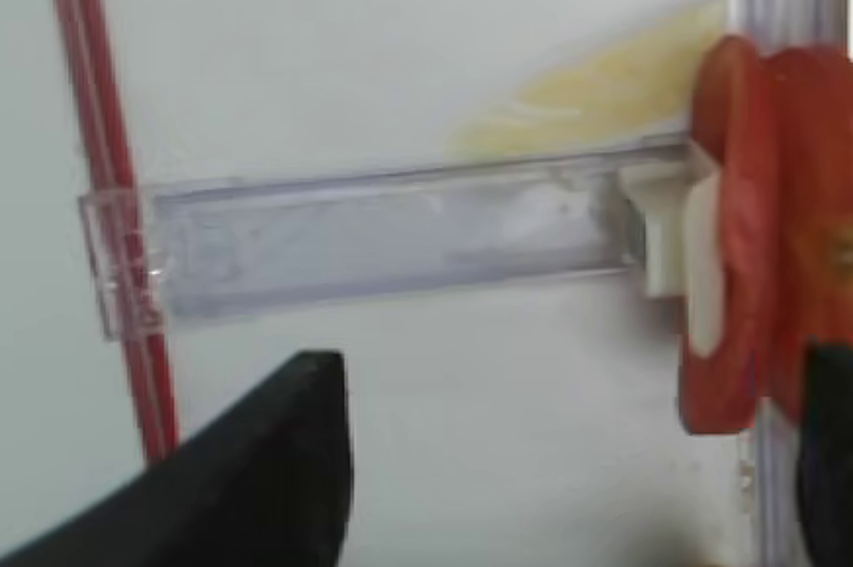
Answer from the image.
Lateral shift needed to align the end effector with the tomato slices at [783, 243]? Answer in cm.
Right by 4.7 cm.
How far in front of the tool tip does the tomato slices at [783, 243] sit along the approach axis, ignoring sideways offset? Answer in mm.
Roughly 91 mm.
